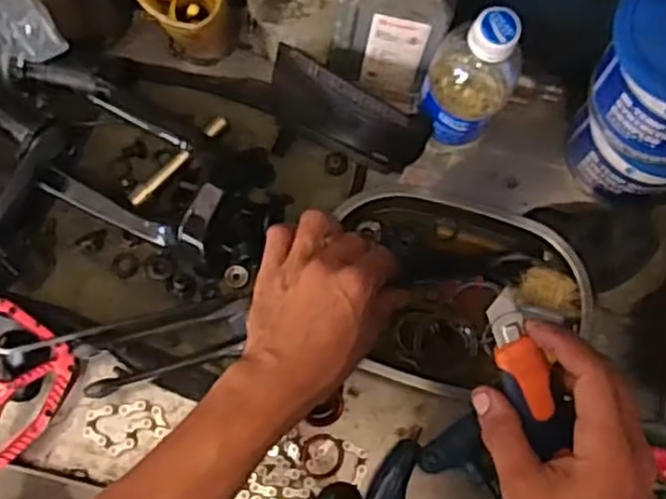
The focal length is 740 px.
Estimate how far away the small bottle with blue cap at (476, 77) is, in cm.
54.6
